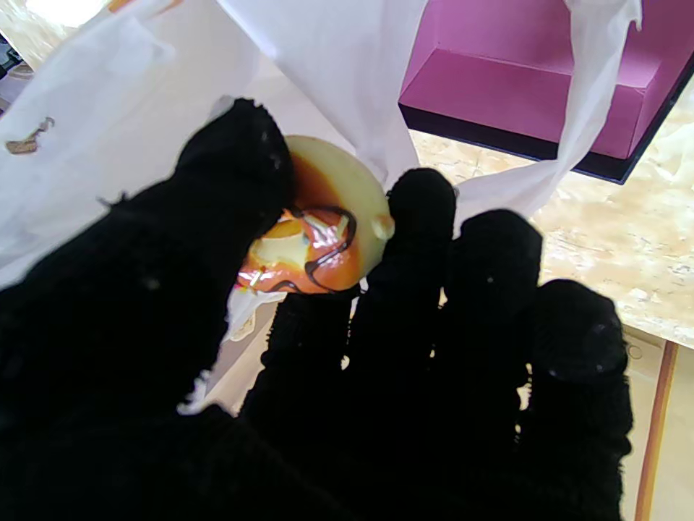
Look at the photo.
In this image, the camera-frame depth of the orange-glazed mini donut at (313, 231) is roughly 99 millimeters.
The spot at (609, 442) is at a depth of 85 millimeters.
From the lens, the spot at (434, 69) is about 248 millimeters away.
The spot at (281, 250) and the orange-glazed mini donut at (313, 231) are 10 millimeters apart.
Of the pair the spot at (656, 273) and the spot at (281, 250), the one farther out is the spot at (656, 273).
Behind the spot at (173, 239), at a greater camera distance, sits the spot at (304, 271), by 43 millimeters.
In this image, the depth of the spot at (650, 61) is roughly 205 millimeters.
